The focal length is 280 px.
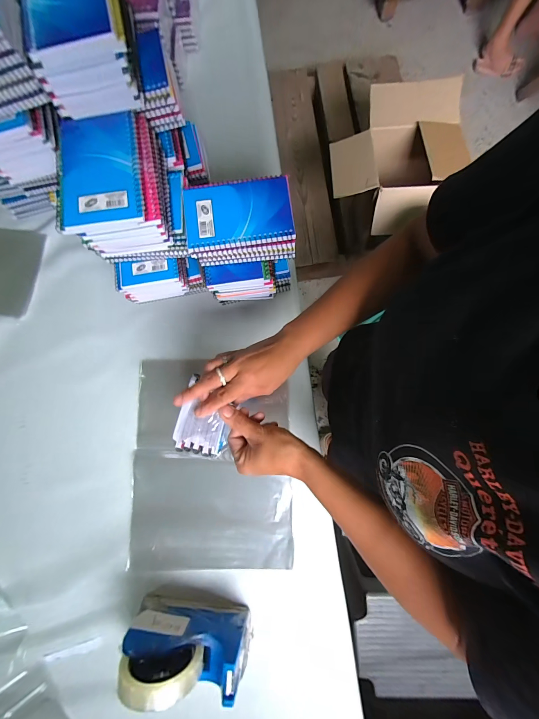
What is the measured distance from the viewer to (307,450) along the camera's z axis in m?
0.321

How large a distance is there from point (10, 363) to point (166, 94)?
0.486 m

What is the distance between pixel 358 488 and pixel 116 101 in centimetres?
49.5

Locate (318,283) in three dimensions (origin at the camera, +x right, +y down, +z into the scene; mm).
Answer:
(234, -363, 1336)

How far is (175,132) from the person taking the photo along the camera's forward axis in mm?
373

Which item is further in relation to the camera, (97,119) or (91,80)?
(97,119)

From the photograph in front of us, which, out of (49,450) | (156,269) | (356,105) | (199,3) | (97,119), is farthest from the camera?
(356,105)

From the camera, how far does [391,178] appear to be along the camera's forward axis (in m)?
1.085

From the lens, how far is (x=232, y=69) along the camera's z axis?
0.675 m

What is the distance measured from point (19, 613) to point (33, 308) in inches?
19.24

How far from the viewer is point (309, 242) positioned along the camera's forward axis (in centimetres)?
118.7

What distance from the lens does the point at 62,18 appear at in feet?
0.839

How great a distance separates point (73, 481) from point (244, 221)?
0.494 metres

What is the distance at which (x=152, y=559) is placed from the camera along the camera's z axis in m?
0.426

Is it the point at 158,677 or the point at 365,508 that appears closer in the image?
the point at 365,508

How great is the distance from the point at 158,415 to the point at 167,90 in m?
0.432

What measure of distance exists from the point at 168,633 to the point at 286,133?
63.87 inches

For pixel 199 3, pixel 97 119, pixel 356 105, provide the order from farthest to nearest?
pixel 356 105, pixel 199 3, pixel 97 119

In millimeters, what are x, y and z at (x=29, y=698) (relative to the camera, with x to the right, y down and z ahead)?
(-337, 476, 393)

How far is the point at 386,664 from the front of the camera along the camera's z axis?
2.410 ft

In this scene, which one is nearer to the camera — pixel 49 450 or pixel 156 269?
pixel 156 269

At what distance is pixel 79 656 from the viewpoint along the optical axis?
0.410 m

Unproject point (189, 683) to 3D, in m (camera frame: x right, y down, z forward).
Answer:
(-0.092, 0.373, 0.323)
